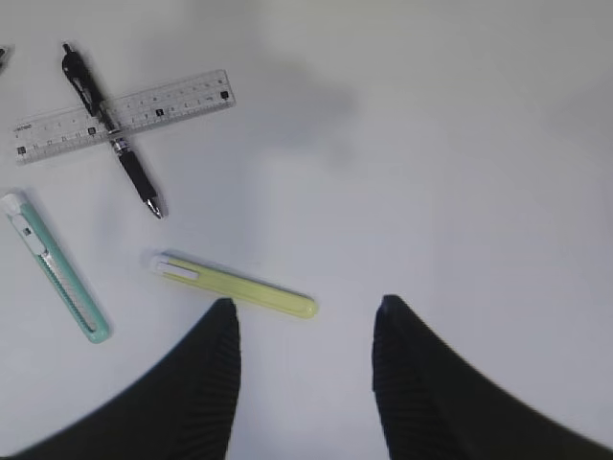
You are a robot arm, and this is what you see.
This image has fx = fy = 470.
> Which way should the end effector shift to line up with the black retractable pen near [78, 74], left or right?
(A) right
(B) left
B
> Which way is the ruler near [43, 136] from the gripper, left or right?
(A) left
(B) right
A
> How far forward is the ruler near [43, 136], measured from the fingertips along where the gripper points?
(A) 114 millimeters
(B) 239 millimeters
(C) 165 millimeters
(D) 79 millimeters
B
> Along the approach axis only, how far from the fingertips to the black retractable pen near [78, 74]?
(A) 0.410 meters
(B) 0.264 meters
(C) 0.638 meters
B
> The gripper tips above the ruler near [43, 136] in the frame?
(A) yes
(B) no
B
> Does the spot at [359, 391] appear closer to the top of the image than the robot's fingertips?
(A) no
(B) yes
A
